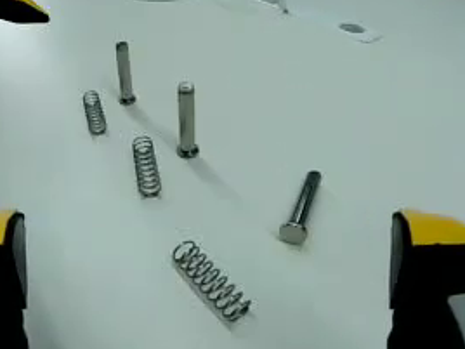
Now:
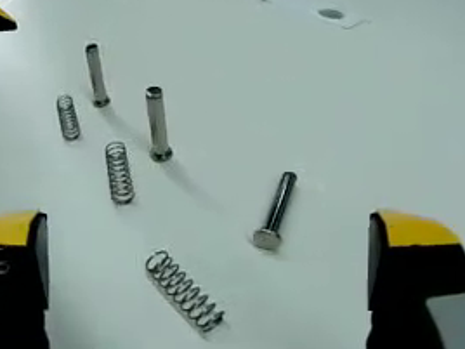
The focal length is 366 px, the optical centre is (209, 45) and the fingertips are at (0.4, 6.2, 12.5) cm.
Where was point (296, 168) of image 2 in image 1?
[320, 168]
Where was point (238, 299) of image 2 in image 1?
[263, 291]
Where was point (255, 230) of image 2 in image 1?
[282, 224]
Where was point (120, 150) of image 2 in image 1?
[147, 144]
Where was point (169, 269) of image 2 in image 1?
[196, 259]
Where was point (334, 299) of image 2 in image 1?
[354, 295]
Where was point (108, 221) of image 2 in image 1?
[133, 213]
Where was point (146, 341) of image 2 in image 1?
[171, 330]
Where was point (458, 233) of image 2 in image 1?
out of view
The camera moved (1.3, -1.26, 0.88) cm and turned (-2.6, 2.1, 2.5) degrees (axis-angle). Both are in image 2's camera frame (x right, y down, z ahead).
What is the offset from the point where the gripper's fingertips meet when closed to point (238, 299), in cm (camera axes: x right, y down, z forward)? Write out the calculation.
Match in image 1: (263, 291)
Lens distortion: too large to triangulate
Depth ~ 15.8 cm
Right of the camera ~ 1.5 cm
Down from the camera ~ 13.3 cm
From the fingertips = (right, down, depth) - fingertips = (1.5, 13.3, 15.8) - (0.4, 6.2, 12.5) = (1.1, 7.1, 3.3) cm
Between the fingers? no
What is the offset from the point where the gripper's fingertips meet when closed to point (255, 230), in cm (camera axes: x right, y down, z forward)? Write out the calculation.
Match in image 1: (282, 224)
Lens distortion: large, but it mostly cancels out here
Corrected for the turn = (282, 224) rotated by (2.6, -2.1, -2.5) degrees = (274, 200)
Shift in y = 200 - 230 = -30 px
Pixels from centre = 200 - 45 = 155 px
Depth = (focal length * move down - pixels from centre * move ahead) / shift = (366 * (-1.26) - 155 * 0.88) / (-30) = (-461.16 - 136.4) / (-30) = -597.56 / (-30) = 19.9 cm
Right of the camera ~ 2.8 cm
Down from the camera ~ 11.1 cm
From the fingertips = (right, down, depth) - fingertips = (2.8, 11.1, 19.9) - (0.4, 6.2, 12.5) = (2.4, 4.9, 7.4) cm
Between the fingers? no
